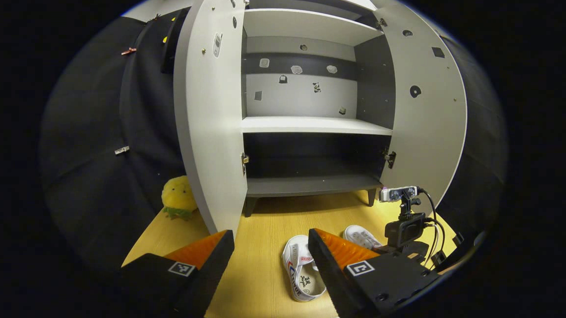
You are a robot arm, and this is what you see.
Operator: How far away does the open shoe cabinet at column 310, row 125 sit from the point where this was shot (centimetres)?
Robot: The distance between the lens and the open shoe cabinet at column 310, row 125 is 40.0 centimetres.
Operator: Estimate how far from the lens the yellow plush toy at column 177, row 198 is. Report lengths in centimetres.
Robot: In this image, the depth of the yellow plush toy at column 177, row 198 is roughly 41.5 centimetres.
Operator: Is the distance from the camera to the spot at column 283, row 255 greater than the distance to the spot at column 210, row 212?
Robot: yes
